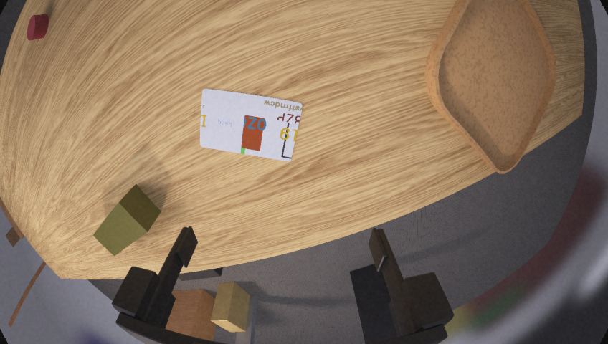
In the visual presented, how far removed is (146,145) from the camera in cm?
17.5

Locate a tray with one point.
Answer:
(492,77)

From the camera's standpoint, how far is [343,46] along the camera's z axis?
14.5 cm

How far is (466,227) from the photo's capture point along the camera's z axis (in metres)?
1.50

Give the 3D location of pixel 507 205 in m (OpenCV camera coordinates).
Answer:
(2.051, 0.336, 1.433)

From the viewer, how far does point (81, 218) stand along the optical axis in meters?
0.22

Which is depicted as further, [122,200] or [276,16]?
[122,200]

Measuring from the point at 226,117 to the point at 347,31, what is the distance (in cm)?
12.2

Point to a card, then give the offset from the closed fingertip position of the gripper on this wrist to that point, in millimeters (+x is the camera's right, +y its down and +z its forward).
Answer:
(249, 124), offset (-34, -74, 70)

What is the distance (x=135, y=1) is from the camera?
104 millimetres

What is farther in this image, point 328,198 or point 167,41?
point 328,198

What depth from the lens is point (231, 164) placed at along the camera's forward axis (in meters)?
0.19

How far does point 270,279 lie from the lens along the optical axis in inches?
64.48

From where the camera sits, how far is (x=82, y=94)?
0.444ft

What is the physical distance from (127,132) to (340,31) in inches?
8.84

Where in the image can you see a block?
(127, 221)

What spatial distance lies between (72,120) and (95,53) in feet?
0.33

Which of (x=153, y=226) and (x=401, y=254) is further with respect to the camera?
(x=401, y=254)

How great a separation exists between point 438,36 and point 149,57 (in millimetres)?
256

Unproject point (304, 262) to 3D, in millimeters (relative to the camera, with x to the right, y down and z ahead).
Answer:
(3, 692, 1526)
